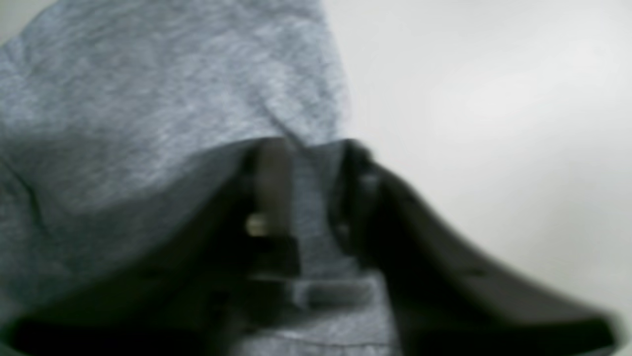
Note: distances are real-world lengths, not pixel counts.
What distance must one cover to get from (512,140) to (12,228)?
0.201 metres

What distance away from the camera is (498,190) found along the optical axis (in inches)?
4.45

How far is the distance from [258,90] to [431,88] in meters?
0.066

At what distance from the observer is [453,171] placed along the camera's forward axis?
0.111 m

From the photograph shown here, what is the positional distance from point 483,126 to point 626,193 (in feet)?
0.235

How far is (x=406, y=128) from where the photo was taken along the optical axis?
108 mm

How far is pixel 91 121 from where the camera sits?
3.90 inches

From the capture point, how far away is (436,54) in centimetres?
10.1

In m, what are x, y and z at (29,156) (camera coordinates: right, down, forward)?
(-0.108, -0.008, 0.100)

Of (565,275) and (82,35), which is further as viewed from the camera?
(565,275)

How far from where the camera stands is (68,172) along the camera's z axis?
10.1cm

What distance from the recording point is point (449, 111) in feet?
0.346

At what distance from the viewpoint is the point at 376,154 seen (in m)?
0.110

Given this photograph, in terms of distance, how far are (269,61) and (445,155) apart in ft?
0.254

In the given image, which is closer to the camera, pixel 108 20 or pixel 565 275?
pixel 108 20

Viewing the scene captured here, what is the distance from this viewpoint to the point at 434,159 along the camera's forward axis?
0.110 meters

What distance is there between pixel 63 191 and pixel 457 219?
0.158 m

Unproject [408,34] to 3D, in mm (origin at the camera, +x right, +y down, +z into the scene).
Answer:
(34, -53, 100)

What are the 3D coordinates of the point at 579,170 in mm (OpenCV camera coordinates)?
(109, -3, 111)

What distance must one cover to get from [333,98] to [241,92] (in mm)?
33
